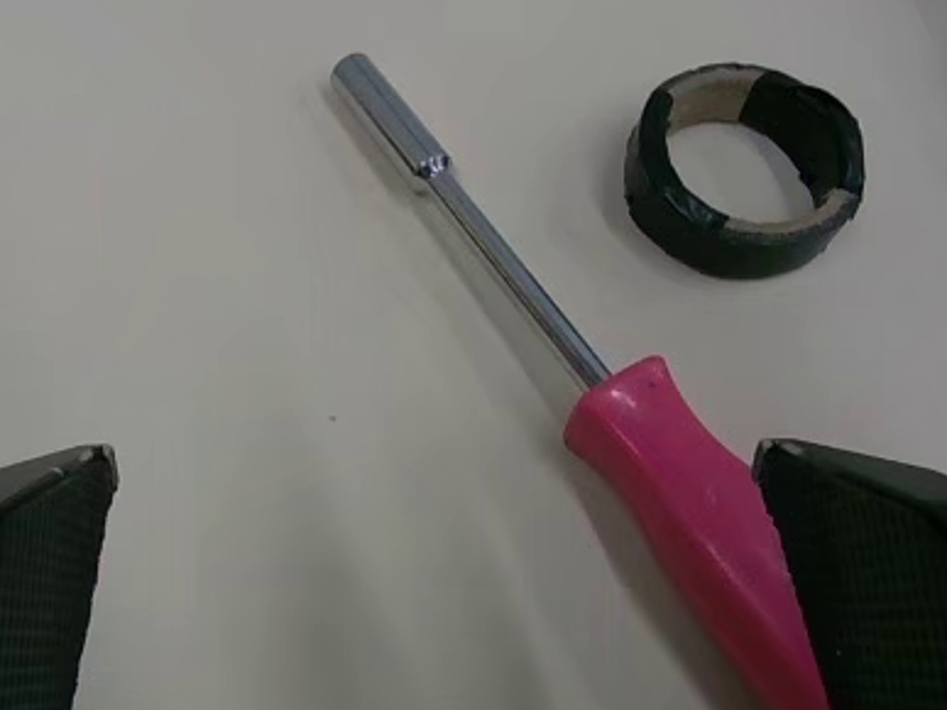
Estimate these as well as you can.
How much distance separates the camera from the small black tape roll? ~18.9 cm.
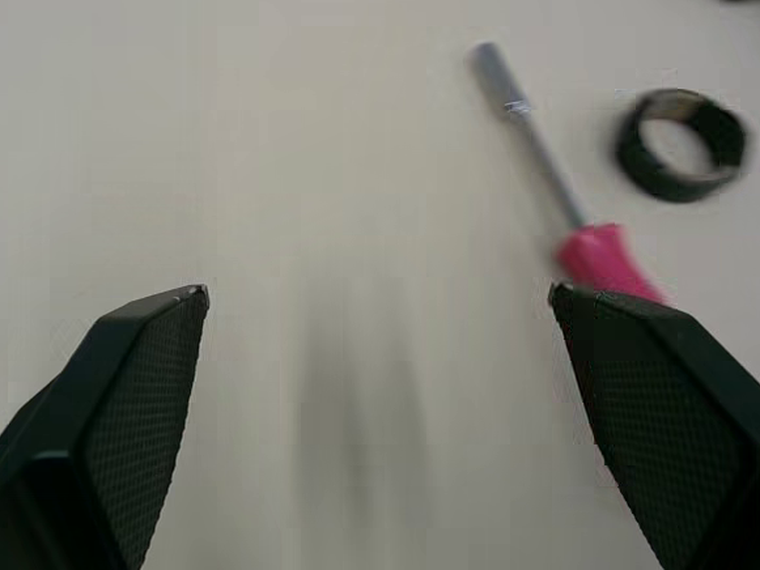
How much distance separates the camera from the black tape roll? ~18.7 cm.
